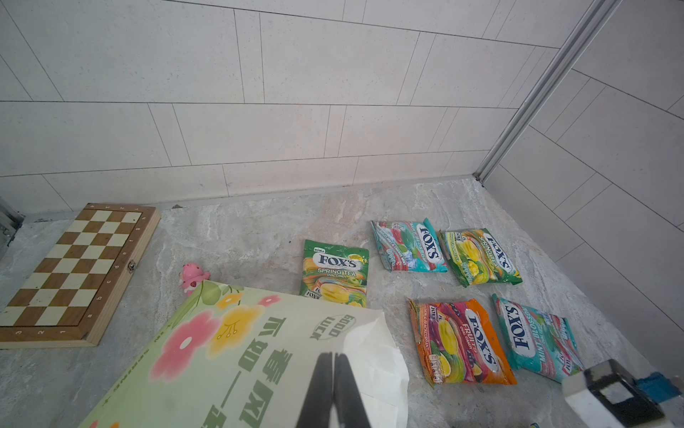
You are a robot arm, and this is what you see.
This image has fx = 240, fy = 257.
[request] Next, the distance between the small pink toy seen at 193,275 and the spot at pixel 326,272. [inches] Roughly is fine.
[reply] 9 inches
[request] What's the depth to the small pink toy seen at 193,275? [inches] Roughly is fine.
[reply] 16 inches
[request] what's the real distance the spot at pixel 148,116 to the spot at pixel 410,390
[inches] Roughly is fine.
[reply] 24 inches
